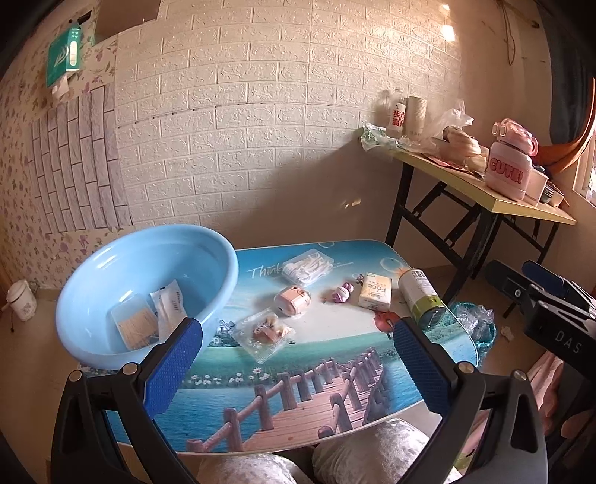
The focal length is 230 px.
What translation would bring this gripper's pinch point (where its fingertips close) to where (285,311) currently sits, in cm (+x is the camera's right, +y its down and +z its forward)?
(-1.6, 4.5, 17.3)

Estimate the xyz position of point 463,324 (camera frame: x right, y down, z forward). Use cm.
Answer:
(55.8, 24.1, 59.3)

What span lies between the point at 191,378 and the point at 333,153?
0.790 metres

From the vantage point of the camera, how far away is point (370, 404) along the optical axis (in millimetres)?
201

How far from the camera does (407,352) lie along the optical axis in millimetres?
89

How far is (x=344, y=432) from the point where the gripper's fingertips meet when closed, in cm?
16.0

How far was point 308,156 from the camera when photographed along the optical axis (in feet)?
2.500

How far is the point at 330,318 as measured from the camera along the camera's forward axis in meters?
0.313

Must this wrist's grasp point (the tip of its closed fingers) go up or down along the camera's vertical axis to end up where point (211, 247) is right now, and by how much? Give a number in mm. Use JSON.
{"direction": "up", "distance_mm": 42}

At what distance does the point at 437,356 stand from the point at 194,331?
10.7 cm

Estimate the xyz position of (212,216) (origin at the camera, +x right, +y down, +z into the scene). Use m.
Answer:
(-0.322, -0.137, 0.821)

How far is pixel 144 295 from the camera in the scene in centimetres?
31.4

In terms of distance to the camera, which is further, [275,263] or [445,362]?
[275,263]

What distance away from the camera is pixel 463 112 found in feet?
1.798

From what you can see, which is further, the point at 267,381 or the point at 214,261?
the point at 214,261

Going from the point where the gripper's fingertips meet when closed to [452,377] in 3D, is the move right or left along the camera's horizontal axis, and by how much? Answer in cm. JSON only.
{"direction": "right", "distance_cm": 5.3}

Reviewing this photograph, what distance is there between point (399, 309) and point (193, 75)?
2.791 feet

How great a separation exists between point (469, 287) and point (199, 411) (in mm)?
1545

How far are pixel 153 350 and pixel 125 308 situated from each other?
29.3cm

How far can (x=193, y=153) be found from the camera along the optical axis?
0.675 metres

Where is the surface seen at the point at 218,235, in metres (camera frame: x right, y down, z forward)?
(-0.108, -0.023, 0.301)

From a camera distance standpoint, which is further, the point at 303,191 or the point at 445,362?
the point at 303,191

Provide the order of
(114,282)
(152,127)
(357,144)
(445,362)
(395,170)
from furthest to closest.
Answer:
(395,170) > (357,144) > (152,127) > (114,282) > (445,362)

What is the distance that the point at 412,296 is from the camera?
0.311 meters

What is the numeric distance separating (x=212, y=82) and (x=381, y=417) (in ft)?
2.912

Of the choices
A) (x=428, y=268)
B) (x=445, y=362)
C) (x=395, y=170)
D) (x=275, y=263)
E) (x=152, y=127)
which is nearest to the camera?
(x=445, y=362)

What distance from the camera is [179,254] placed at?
0.332 meters
